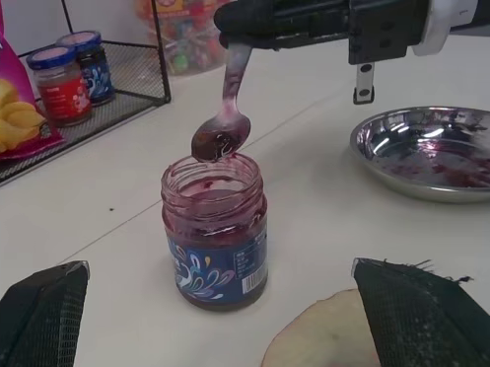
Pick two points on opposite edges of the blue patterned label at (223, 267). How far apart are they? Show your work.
Real size ≈ 5.2 cm
Edges: (176, 273), (265, 263)
Apparent size = √((265 - 176)² + (273 - 263)²) = 90 px
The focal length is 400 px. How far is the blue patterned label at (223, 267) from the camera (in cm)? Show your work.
Depth = focal length × real size / apparent size = 400 × 5.2 / 90 = 23.1 cm
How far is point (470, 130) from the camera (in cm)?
33.1
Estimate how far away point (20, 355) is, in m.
0.06
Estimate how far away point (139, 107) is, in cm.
52.4
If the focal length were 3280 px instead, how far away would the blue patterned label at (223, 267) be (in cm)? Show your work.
Depth = focal length × real size / apparent size = 3280 × 5.2 / 90 = 189.5 cm
